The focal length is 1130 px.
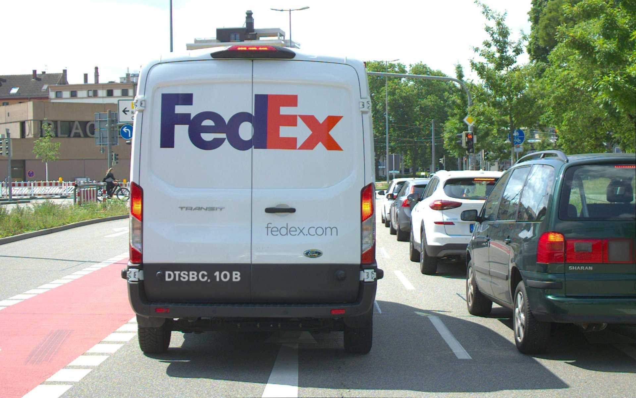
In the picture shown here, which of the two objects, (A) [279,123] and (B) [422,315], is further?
(B) [422,315]

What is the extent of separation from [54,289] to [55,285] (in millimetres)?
547

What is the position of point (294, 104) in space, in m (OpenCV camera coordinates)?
(-0.16, -0.69, 8.76)

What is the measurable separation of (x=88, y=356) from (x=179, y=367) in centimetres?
105

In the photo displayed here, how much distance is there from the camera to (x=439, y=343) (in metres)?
10.7

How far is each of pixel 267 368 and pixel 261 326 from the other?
1.79ft

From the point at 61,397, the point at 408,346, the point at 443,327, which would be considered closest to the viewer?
the point at 61,397

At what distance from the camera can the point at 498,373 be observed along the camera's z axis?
9.00 meters

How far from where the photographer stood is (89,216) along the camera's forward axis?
33740mm

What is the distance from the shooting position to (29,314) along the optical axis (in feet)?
41.5

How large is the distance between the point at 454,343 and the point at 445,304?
316cm

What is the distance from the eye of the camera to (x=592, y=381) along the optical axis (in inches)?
341

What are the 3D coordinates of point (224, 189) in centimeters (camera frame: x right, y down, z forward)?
(-70, -4, 870)

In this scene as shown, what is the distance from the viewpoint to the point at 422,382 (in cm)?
858

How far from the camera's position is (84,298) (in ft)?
47.2

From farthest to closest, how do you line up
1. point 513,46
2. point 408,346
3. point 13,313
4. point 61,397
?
point 513,46 → point 13,313 → point 408,346 → point 61,397

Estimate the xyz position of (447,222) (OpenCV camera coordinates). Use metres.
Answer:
(2.00, 0.42, 17.25)

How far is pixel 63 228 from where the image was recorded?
29073 millimetres

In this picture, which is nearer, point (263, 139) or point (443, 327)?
point (263, 139)

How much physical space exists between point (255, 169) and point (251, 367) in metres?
1.64

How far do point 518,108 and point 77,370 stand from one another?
2405 cm

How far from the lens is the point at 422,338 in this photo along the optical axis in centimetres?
1092

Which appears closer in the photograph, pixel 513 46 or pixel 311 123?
pixel 311 123
